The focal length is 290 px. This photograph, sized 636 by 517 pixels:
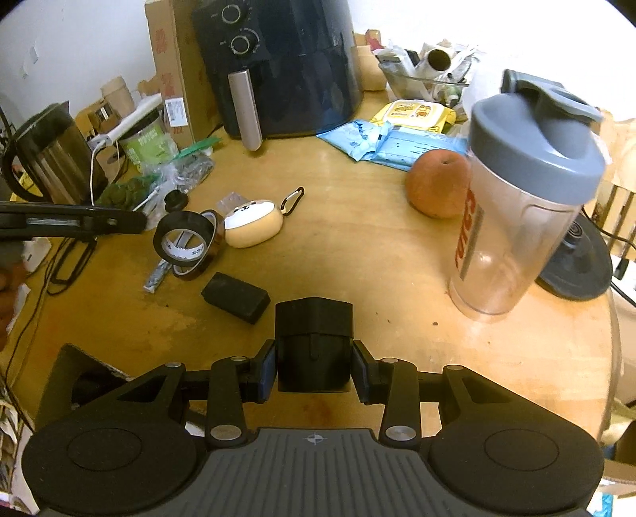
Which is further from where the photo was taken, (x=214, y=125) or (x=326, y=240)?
(x=214, y=125)

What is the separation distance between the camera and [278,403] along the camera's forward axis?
0.231 metres

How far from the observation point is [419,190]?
299 mm

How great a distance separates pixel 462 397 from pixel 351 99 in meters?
0.517

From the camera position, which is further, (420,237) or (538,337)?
(420,237)

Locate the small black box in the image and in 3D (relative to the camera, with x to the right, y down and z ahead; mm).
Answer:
(235,297), at (-77, 21, 284)

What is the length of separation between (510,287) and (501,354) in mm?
67

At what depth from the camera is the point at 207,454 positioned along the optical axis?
49 millimetres

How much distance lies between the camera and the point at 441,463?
4.4cm

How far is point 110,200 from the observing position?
416 mm

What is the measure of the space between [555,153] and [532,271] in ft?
0.331

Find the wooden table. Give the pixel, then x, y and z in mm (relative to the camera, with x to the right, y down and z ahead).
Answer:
(358,255), at (46, -22, 308)

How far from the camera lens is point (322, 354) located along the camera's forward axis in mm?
121

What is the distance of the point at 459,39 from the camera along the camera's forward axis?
1.322 feet

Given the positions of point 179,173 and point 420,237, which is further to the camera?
point 179,173

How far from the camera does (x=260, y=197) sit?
398mm

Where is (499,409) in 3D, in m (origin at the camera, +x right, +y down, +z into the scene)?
(0.046, 0.033, 0.058)

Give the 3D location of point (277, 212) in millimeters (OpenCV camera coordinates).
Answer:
(-40, -70, 323)

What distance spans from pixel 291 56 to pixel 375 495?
483 mm
